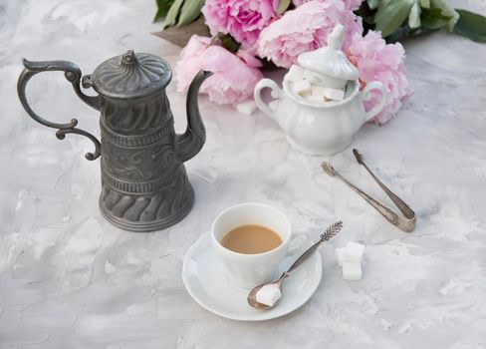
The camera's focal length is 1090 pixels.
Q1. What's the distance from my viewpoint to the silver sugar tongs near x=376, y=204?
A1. 1.206m

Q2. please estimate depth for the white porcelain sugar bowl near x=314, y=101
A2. 1.265m

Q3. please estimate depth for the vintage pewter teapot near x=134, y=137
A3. 1.142m

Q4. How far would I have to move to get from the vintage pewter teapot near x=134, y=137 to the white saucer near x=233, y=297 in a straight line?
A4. 0.199m

